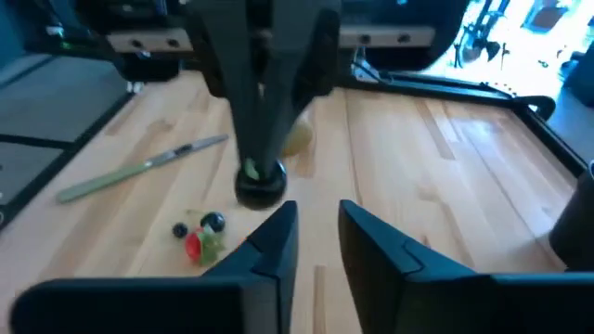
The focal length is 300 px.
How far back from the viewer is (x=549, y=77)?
300.1cm

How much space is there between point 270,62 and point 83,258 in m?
0.28

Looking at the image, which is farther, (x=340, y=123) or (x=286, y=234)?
(x=340, y=123)

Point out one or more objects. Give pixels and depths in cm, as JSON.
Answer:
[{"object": "dark berry", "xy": [258, 184], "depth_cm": 12.2}]

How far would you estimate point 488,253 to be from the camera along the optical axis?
338 mm

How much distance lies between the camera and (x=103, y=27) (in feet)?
0.51

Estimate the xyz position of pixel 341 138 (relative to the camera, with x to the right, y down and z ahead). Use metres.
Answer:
(0.072, -0.041, 0.482)

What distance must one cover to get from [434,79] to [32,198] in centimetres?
71.1

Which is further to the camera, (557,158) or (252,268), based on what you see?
(557,158)

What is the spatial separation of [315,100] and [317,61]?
0.43m

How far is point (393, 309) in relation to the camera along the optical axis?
61mm

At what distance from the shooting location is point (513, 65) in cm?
310.3

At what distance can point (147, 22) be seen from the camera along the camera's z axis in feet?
0.52

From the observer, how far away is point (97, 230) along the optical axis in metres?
0.31

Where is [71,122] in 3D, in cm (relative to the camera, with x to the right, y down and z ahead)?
(-133.8, -25.0, 179.3)

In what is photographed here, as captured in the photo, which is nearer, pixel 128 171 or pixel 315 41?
pixel 315 41

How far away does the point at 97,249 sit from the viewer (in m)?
0.30

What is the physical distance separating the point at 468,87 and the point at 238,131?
677mm
